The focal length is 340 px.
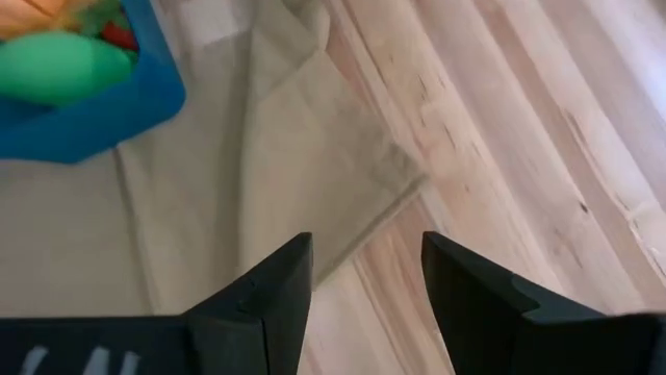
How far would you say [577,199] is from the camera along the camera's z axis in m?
0.238

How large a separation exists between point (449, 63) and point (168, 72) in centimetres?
19.8

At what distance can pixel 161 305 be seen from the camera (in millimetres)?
236

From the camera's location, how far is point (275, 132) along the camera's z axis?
0.235m

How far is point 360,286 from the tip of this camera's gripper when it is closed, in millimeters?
134

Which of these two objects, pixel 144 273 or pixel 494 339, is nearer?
pixel 494 339

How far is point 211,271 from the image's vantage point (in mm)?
238

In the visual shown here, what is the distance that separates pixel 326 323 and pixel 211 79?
0.651 feet

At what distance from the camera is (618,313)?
227 mm

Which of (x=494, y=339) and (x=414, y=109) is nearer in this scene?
(x=494, y=339)

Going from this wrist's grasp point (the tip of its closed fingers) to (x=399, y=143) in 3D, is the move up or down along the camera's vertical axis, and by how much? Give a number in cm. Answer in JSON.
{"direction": "up", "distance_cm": 5.1}

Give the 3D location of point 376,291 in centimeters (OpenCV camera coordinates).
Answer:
(2.5, 7.1, 23.3)

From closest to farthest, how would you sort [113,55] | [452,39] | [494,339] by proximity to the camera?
[494,339] → [113,55] → [452,39]

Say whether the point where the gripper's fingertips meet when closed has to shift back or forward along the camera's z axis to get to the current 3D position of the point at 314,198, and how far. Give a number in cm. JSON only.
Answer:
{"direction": "forward", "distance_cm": 13.1}

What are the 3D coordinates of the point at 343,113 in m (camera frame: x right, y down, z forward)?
(0.003, -0.054, 0.245)

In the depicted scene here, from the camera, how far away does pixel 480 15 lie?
25.7 centimetres

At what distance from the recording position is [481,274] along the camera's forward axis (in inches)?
2.91

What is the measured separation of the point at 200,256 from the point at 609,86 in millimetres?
323

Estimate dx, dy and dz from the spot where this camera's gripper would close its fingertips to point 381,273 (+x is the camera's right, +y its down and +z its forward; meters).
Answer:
(0.018, 0.041, 0.126)

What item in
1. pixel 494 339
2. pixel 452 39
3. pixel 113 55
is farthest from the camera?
pixel 452 39

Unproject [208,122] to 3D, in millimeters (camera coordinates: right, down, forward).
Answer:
(-98, -49, 252)

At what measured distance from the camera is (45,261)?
0.788 ft

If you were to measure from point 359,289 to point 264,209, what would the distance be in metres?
0.085

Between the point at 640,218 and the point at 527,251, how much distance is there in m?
0.083

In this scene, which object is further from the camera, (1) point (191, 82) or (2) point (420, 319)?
(1) point (191, 82)

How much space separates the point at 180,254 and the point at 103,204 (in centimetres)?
7.0

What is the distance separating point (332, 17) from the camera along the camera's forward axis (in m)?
0.261
